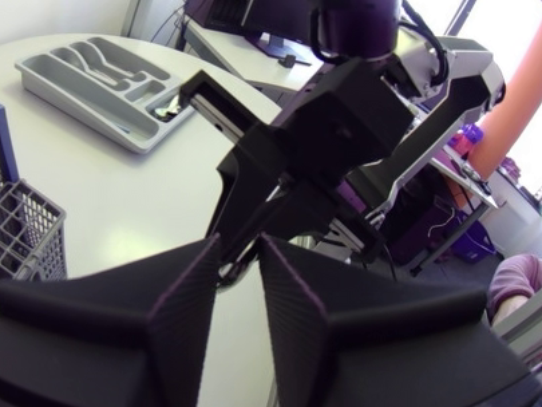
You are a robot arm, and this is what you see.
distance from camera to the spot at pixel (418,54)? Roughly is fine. Approximately 7 inches
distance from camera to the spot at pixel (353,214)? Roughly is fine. Approximately 7 inches
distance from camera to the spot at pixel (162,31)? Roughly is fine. Approximately 50 inches
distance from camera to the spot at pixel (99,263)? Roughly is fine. Approximately 13 inches
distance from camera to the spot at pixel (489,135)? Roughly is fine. Approximately 69 inches
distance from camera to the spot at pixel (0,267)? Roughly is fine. Approximately 6 inches
